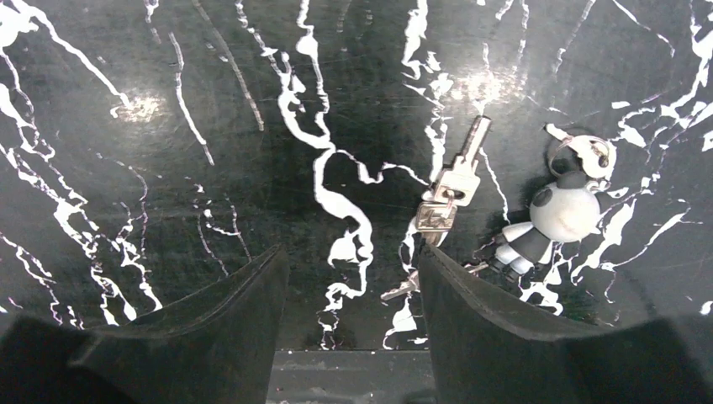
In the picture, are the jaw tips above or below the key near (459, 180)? Below
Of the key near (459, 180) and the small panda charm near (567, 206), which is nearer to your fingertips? The key
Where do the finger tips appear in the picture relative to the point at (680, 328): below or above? Above
